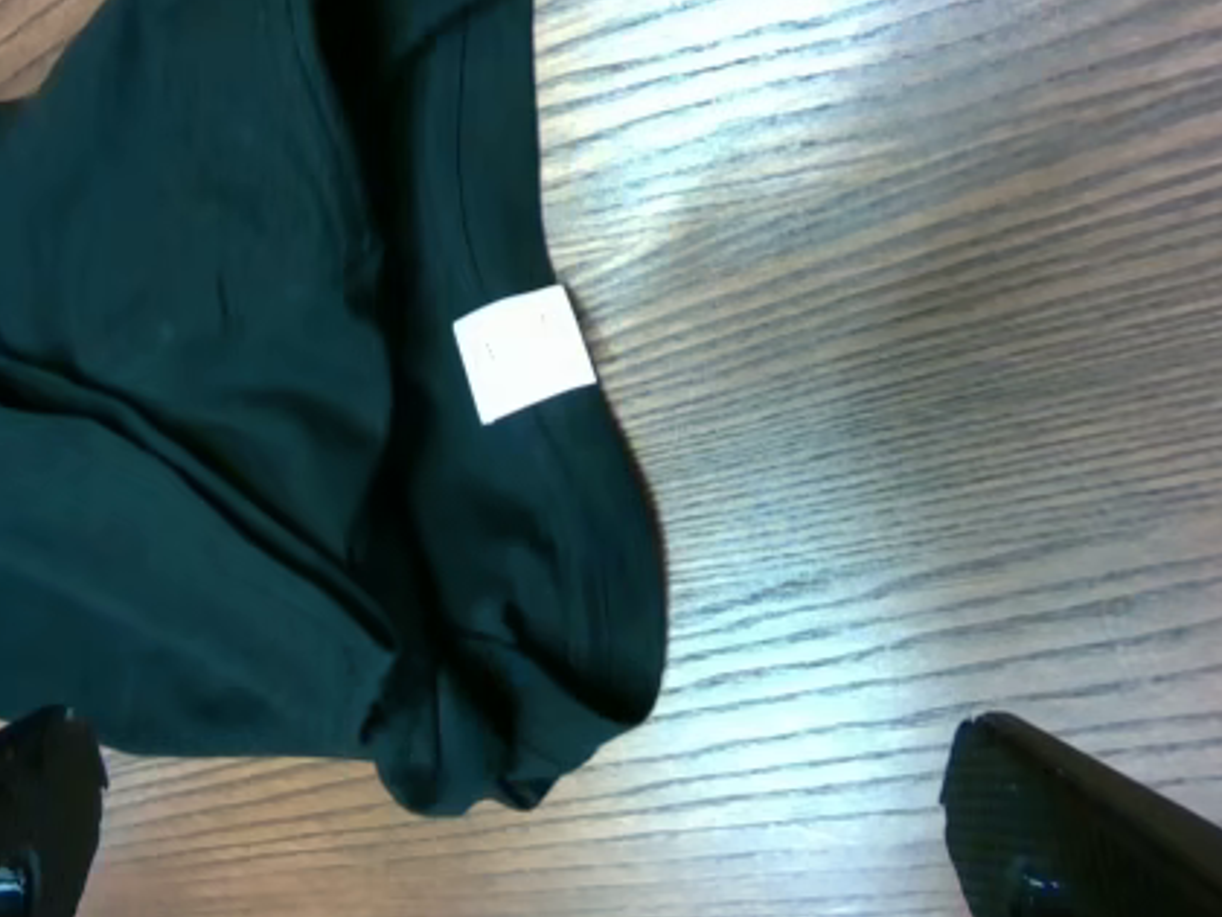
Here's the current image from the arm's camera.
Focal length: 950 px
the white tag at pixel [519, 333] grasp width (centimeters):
2.9
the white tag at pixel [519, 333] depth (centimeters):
23.0
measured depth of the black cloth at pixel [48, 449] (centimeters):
25.4
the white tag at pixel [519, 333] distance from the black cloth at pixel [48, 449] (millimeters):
133
